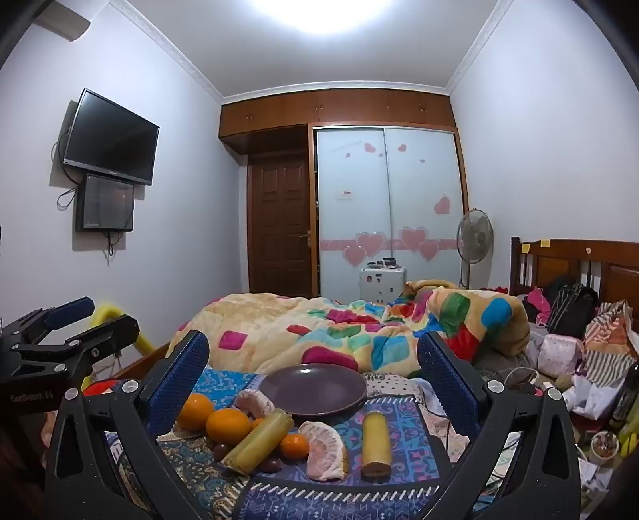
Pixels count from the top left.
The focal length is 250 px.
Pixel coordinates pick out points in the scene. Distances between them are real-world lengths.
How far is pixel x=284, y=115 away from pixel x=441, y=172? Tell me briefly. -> roughly 1.69 m
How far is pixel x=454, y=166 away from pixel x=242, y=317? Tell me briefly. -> roughly 2.35 m
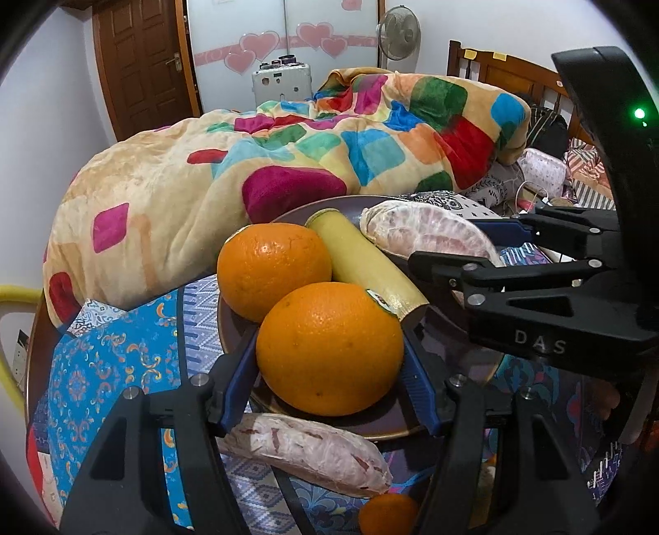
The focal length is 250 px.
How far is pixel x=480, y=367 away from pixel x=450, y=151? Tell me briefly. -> roughly 0.48 m
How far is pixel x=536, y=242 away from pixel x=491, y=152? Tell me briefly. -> roughly 0.43 m
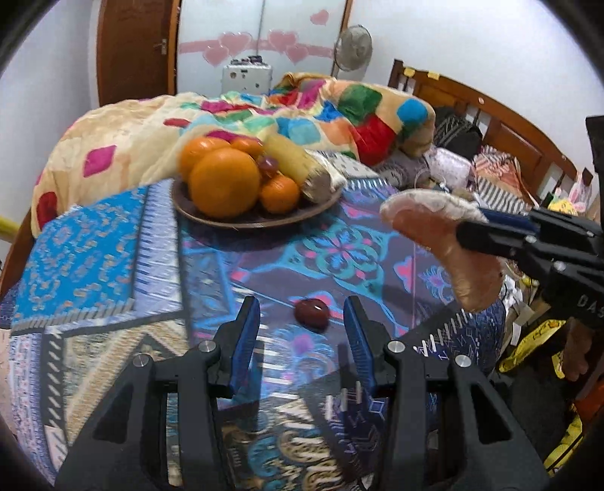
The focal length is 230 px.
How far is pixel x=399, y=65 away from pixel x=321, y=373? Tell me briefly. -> roughly 1.83 m
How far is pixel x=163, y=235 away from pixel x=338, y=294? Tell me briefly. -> roughly 0.17 m
